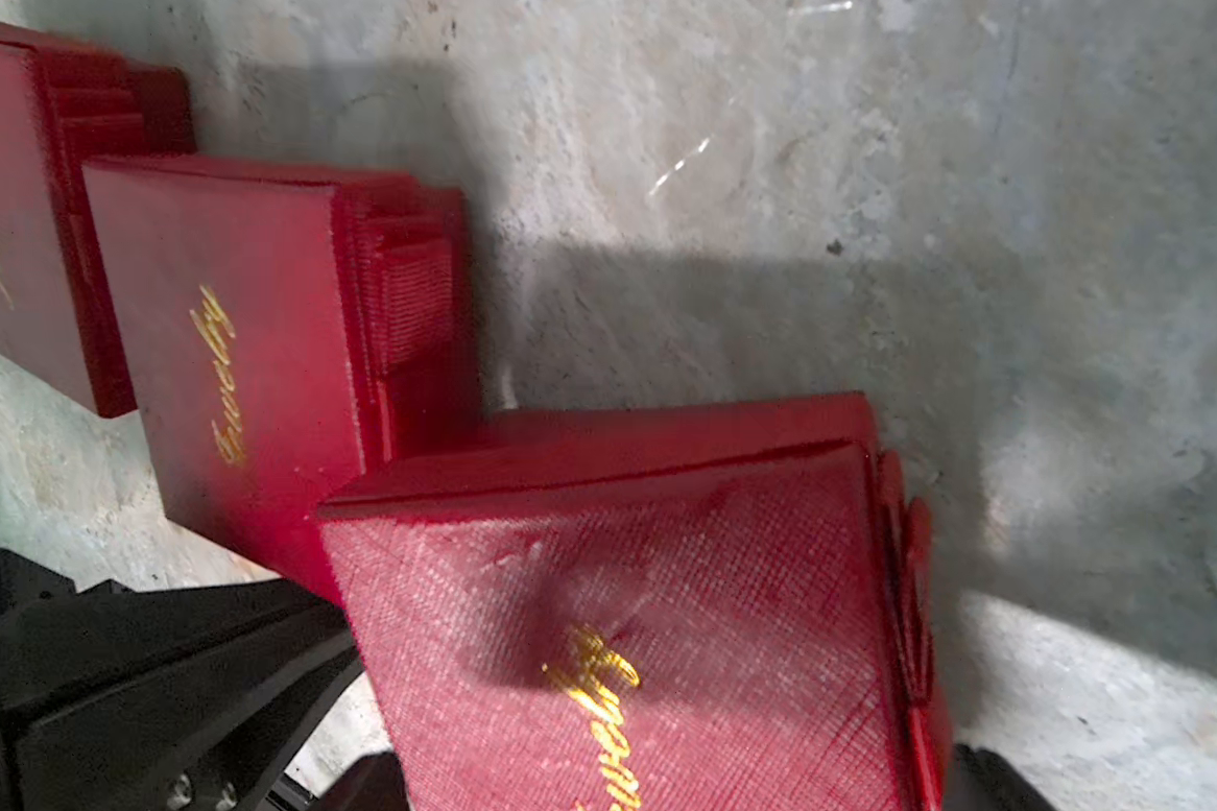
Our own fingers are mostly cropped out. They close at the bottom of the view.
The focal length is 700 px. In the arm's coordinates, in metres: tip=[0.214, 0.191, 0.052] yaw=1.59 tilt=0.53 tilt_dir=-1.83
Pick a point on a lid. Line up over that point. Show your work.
Lid: pixel (724, 752)
Going straight down, the gripper lands at: (706, 732)
Gap right in the image ~ 0.003 m
Gap up in the image ~ -0.004 m
Image right, in the arm's axes = (cos(yaw), sin(yaw)) = (cos(1.59), sin(1.59)) = (-0.019, 1.000)
Image up, in the arm's axes = (-sin(yaw), cos(yaw)) = (-1.000, -0.019)
Move = gap right * image right + gap up * image up = 0.003 * (-0.019, 1.000) + (-0.004) * (-1.000, -0.019) = (0.004, 0.003) m
Goal = tip + move = (0.214, 0.191) + (0.004, 0.003) = (0.218, 0.194) m
Length of the move = sqrt(0.004**2 + 0.003**2) = 0.005 m
Lined up already (within 0.02 m)? 0.005 < 0.02, so yes
